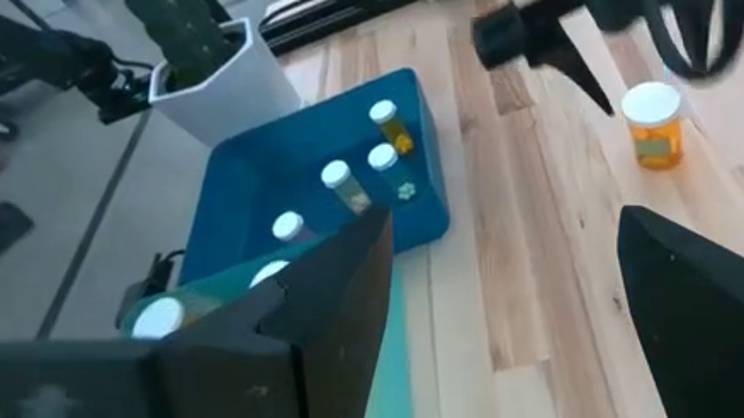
the orange vial at (648, 106) horizontal offset from tool tip (centimetres; positive means right): 14.2
the orange vial at (648, 106) depth along approach from fingertips (centimetres): 31.9
